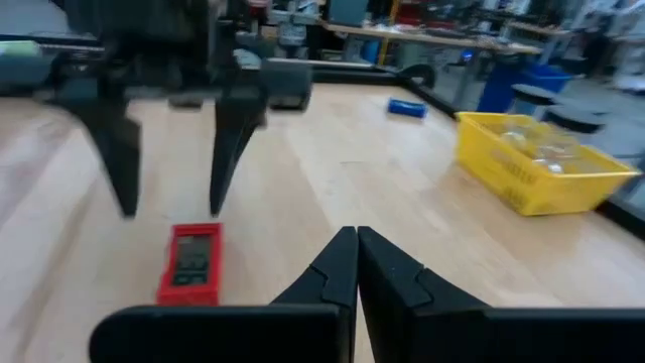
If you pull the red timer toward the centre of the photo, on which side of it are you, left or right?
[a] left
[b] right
b
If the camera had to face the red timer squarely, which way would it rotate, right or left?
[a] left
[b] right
a
